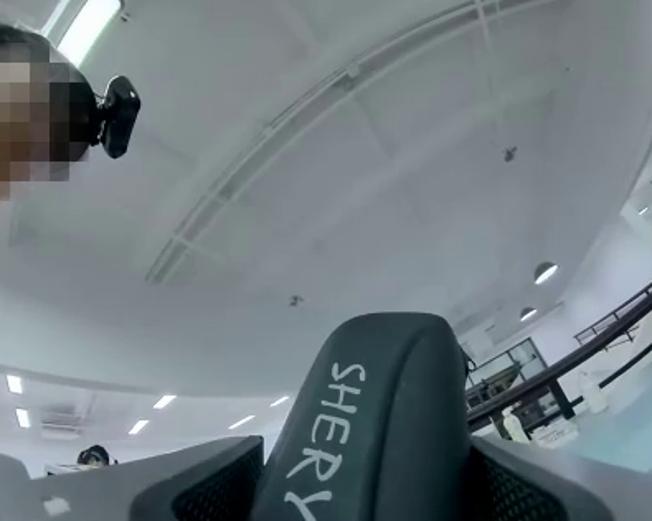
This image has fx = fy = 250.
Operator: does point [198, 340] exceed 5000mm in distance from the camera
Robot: No
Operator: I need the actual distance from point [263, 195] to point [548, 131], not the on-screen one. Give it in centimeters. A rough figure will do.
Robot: About 426cm
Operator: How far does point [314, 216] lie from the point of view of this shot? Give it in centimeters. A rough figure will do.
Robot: About 318cm
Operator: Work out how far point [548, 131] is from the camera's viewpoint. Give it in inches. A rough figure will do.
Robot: About 114in
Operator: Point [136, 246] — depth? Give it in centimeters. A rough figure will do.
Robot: About 241cm
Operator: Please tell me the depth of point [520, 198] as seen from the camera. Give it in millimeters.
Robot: About 3852mm
